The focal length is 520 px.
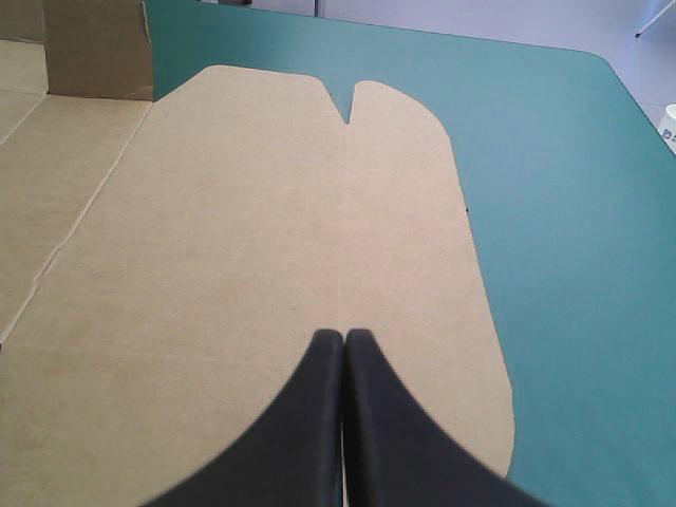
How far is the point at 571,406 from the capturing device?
0.305m

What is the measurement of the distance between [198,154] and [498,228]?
0.249 metres

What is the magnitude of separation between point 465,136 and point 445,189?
3.95 inches

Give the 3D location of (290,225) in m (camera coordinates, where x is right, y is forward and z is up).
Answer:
(-0.033, 0.373, 0.002)

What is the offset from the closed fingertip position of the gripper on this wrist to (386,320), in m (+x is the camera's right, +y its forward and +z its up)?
(0.029, 0.200, -0.025)

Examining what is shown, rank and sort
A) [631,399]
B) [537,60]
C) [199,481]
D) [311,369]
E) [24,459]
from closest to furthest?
[199,481], [311,369], [24,459], [631,399], [537,60]

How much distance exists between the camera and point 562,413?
301 millimetres

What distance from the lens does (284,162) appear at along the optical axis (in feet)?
1.418

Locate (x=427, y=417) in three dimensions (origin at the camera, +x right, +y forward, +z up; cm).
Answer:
(1.4, 8.1, -2.9)

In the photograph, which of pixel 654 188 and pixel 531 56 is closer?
pixel 654 188

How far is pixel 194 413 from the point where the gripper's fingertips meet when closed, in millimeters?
165

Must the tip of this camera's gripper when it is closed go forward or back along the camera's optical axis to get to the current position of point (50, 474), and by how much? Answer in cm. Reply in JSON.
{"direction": "forward", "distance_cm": 10.8}

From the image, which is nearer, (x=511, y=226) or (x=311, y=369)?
(x=311, y=369)

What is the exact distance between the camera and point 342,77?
1.926 feet

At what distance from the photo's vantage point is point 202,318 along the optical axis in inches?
11.89

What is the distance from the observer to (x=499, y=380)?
12.13 inches

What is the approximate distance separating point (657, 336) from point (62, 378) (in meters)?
0.364

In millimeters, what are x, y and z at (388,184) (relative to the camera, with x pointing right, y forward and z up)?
(43, 434, 37)

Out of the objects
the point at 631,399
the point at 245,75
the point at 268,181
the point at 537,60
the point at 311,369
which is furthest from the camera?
the point at 537,60

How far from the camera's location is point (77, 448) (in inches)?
9.46

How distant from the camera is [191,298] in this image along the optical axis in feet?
1.025

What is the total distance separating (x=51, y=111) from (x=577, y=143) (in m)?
0.494

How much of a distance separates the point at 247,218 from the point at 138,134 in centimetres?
13.7

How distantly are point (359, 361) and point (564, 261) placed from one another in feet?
1.124

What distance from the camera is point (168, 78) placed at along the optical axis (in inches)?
21.21

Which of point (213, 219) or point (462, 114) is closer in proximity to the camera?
point (213, 219)

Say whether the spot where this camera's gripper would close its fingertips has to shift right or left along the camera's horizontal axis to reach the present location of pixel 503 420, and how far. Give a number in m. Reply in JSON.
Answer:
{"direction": "right", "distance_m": 0.090}
